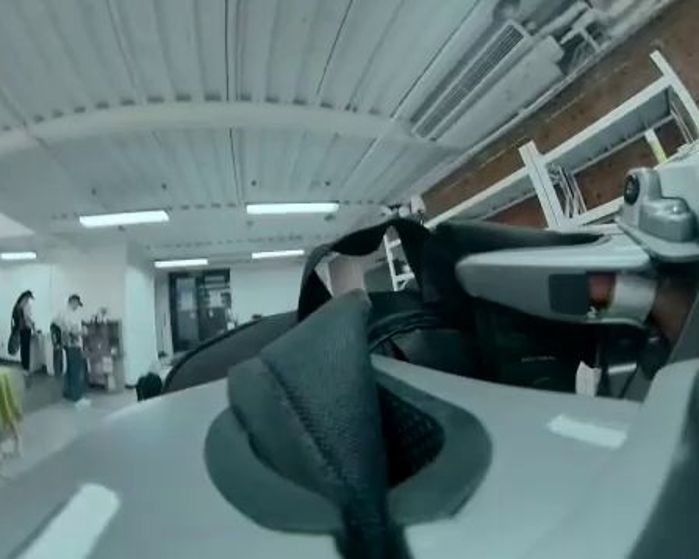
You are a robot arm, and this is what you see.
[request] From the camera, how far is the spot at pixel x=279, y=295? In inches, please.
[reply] Estimated at 219 inches.
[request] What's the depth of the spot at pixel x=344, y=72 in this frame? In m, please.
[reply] Depth: 1.41 meters.
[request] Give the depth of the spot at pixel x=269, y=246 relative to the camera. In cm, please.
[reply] Depth: 520 centimeters.
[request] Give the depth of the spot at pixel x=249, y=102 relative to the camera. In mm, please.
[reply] Looks like 1505 millimeters.
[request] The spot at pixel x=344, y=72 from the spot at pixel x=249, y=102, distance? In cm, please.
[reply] Best guess: 83 centimeters.
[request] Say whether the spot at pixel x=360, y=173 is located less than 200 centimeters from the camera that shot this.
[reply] No
